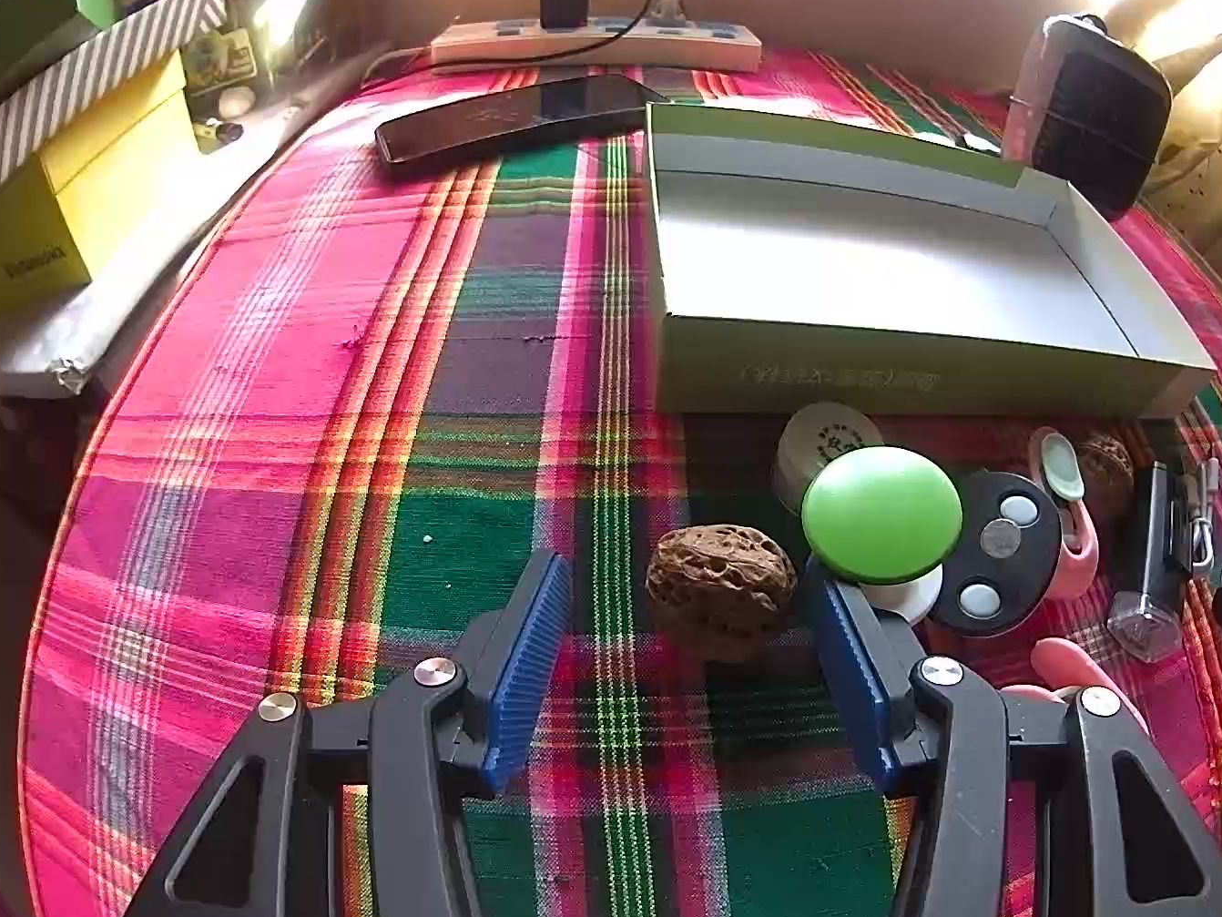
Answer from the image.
Question: After a quarter turn counterclockwise, is the black round disc above or below the brown walnut?
Answer: Above.

Question: If the camera pans steadily, which direction, right or left, makes the black round disc drop out of view soonest?
Answer: Left.

Question: To slide the green-topped knob toward the pink clip, which way do I push it, right or left, from the camera's view?
Answer: Right.

Question: Told to pick the object farther right in the photo, which should the robot choose: the pink clip or the green-topped knob?
Answer: The pink clip.

